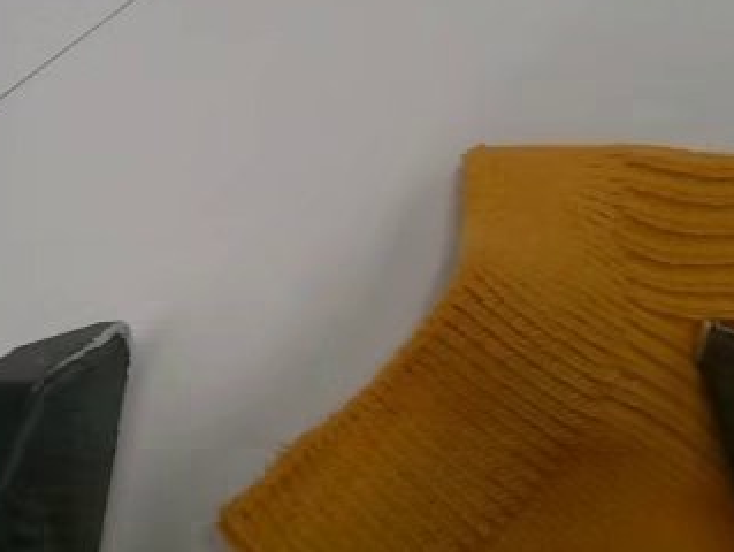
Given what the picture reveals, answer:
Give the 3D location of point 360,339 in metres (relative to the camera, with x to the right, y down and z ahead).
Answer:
(-0.001, 0.007, 0.107)

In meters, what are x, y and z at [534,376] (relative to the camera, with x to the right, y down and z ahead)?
(0.018, 0.010, 0.096)

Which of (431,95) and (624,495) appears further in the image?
(431,95)

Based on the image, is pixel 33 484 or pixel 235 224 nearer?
pixel 33 484

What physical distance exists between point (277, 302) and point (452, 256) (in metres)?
0.02

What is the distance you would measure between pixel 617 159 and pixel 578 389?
0.03 metres

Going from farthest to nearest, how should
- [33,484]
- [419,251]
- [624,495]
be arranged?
[419,251] → [624,495] → [33,484]

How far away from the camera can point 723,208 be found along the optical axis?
0.11 m

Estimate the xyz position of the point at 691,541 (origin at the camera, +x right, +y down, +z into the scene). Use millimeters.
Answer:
(31, 26, 89)

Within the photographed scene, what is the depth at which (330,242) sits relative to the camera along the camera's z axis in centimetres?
11.7

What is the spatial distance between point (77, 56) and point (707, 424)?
10.9 cm

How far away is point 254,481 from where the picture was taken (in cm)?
9.7

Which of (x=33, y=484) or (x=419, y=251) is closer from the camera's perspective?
(x=33, y=484)

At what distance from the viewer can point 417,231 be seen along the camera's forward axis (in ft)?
0.38

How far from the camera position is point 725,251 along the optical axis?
0.11 meters

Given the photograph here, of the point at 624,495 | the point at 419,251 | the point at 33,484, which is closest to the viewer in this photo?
the point at 33,484

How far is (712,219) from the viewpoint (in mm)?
109

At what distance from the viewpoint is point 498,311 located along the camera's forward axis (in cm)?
9.9

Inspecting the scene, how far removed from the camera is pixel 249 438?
10.0 centimetres

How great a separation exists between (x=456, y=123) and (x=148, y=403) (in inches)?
2.23

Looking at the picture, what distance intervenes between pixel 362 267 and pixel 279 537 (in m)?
0.04

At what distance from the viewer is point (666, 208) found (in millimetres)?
110

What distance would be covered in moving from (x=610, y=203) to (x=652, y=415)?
27 mm
